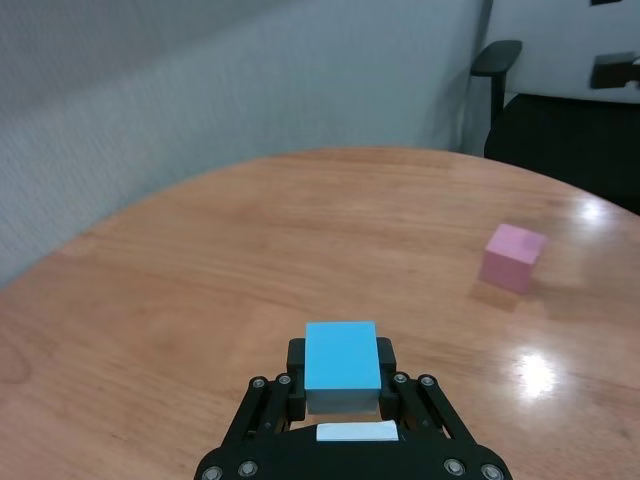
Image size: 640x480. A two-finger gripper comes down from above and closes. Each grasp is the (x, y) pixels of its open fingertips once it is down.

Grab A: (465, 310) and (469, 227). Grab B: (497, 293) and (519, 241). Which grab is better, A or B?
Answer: B

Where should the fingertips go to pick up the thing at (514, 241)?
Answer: [[473, 253], [550, 280]]

